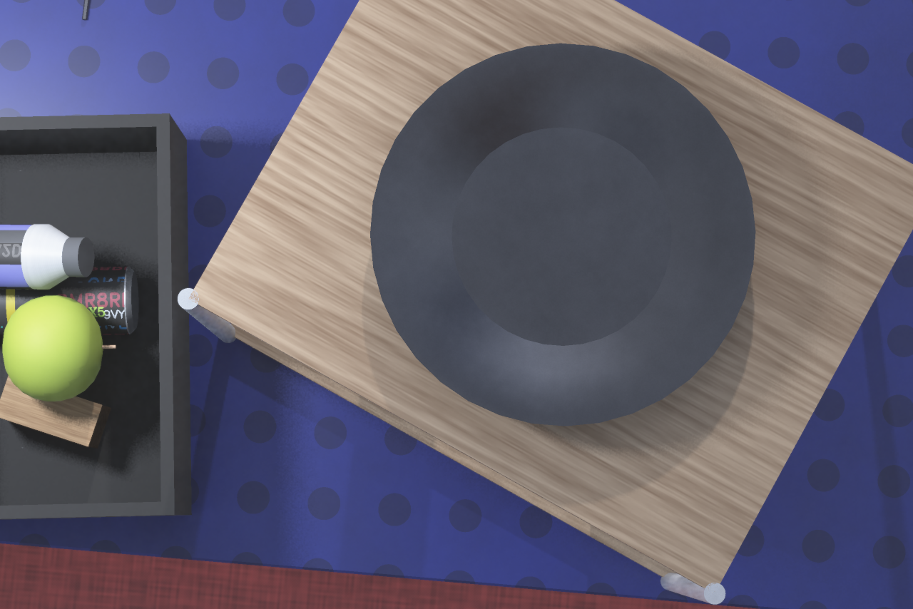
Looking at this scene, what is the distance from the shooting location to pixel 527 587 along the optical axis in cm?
182.4

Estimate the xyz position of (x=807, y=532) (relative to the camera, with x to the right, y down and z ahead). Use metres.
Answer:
(0.277, 0.180, 1.829)

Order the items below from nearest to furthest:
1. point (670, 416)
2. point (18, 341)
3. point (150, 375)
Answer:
point (670, 416)
point (18, 341)
point (150, 375)

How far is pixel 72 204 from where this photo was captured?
1.845 m

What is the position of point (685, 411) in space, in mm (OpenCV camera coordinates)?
(152, 71, 1540)

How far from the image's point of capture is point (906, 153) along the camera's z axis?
6.095ft

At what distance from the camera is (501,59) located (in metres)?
1.541

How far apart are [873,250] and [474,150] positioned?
0.276m

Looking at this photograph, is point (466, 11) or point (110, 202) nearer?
point (466, 11)

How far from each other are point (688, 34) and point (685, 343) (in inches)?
16.41

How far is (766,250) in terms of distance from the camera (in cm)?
155.0

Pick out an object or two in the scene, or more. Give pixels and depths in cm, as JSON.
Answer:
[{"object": "block", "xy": [55, 416], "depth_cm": 178.0}, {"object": "plate", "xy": [563, 234], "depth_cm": 154.6}]

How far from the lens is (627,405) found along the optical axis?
4.990 feet

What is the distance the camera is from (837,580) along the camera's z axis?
1826 millimetres

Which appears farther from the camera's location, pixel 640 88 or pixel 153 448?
pixel 153 448

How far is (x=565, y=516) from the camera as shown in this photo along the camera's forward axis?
1.812 metres

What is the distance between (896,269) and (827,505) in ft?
0.645

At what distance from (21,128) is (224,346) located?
24.2 cm
